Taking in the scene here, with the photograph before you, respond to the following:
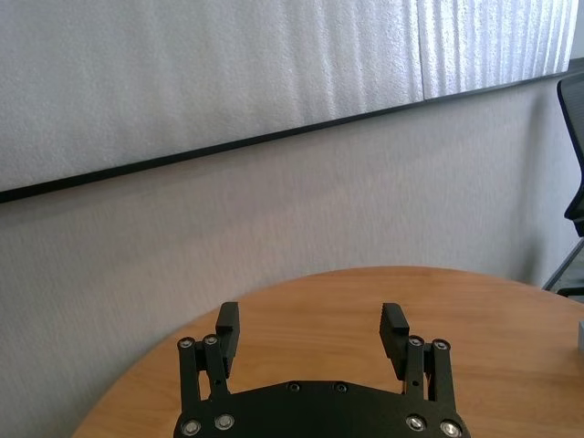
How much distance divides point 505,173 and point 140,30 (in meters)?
1.260

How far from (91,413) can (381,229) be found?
2.143ft

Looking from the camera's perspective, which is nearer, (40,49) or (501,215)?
(40,49)

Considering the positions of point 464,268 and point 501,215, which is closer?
point 464,268

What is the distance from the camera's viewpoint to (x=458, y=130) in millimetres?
1008

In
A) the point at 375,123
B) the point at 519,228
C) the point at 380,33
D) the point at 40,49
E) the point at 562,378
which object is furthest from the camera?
the point at 519,228

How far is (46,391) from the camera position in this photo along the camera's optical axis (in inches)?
17.14

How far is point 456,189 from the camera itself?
1048mm

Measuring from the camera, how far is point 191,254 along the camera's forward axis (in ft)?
1.765

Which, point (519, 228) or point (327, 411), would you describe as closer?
point (327, 411)

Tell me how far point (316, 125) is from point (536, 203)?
1.338m

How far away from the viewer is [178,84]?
1.559 ft

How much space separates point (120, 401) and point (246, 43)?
50.5 centimetres

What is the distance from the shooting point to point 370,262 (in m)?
0.822

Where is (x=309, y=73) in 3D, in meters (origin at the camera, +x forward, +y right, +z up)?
(0.613, 0.038, 0.256)

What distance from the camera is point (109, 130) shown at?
427mm

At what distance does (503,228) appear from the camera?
1.314m

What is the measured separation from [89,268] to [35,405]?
173 millimetres

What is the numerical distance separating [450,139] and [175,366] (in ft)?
2.958

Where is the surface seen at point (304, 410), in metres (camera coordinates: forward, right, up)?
(0.103, 0.005, -0.054)

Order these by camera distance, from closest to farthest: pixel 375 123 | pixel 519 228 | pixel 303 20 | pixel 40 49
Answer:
1. pixel 40 49
2. pixel 303 20
3. pixel 375 123
4. pixel 519 228

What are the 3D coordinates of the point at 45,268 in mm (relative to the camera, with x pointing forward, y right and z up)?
(419, -287, -54)

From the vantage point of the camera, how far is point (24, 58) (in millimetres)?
367
